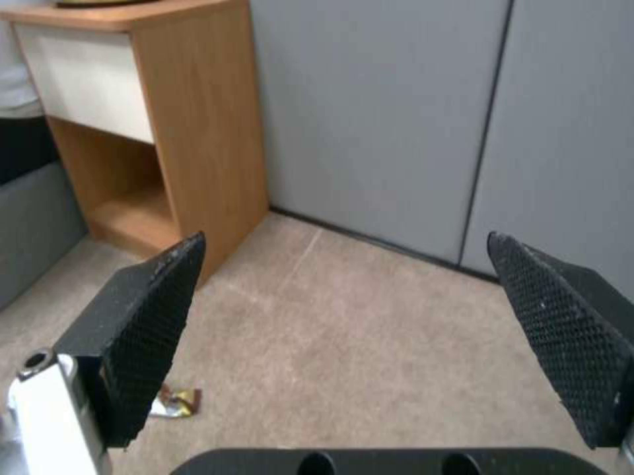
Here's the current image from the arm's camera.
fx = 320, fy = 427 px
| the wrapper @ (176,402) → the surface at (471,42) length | 70.2 cm |
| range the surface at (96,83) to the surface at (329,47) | 46.3 cm |
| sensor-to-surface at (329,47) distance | 69.1 cm |
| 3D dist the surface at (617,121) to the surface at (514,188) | 16.4 cm |
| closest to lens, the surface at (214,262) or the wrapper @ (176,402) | The wrapper @ (176,402) |
